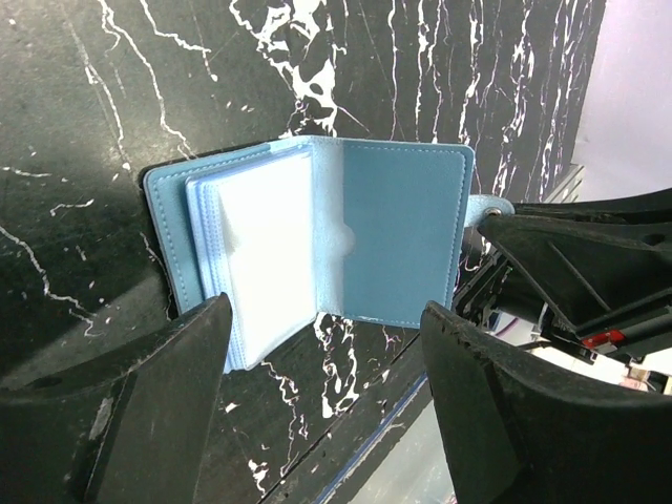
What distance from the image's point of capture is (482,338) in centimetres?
10.3

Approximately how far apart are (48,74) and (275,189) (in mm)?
87

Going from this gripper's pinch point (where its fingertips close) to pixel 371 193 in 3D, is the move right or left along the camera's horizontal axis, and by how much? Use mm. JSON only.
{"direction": "right", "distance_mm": 22}

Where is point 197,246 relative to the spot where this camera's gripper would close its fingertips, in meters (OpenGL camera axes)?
(-0.050, 0.022, -0.014)

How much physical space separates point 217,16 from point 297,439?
0.26 metres

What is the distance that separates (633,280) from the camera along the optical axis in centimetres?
20.7

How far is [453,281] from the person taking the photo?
0.20 m

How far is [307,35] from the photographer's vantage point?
0.18m

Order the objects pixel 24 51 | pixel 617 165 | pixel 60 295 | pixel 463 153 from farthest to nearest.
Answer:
1. pixel 617 165
2. pixel 463 153
3. pixel 60 295
4. pixel 24 51

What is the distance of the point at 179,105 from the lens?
0.15 metres

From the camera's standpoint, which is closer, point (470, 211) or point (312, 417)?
point (470, 211)

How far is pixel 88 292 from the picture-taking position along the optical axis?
0.15 metres

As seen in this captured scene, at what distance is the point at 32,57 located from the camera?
11.5cm

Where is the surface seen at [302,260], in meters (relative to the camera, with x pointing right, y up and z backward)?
(-0.013, -0.003, -0.207)

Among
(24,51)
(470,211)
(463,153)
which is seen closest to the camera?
(24,51)

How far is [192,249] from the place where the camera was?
16.6cm

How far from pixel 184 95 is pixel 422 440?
48.3cm

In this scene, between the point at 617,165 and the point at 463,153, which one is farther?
the point at 617,165

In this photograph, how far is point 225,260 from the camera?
170mm

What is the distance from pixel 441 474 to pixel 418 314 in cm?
53.4

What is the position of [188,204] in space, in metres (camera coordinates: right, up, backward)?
(-0.053, 0.019, -0.155)

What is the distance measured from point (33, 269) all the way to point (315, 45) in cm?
14.6

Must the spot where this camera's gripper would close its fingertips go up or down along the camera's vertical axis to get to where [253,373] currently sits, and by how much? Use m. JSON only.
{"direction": "down", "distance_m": 0.047}

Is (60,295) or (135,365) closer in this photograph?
(135,365)

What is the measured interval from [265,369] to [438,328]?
137 millimetres

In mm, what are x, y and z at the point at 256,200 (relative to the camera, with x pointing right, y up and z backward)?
(-30, 23, -172)

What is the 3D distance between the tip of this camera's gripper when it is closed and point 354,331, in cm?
15.1
